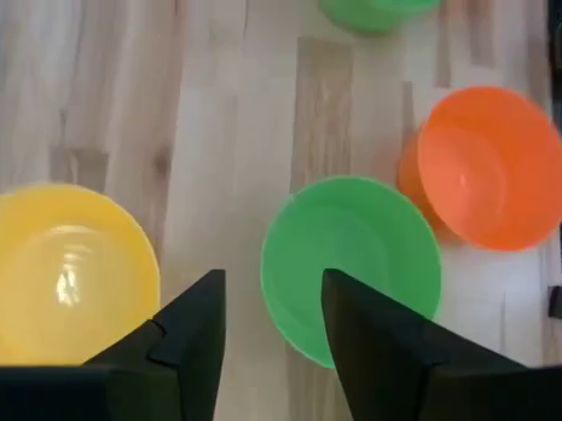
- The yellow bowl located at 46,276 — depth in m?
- 0.252 m
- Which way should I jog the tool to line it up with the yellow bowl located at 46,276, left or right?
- left
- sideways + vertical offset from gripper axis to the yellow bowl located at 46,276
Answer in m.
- left by 0.136 m, down by 0.064 m
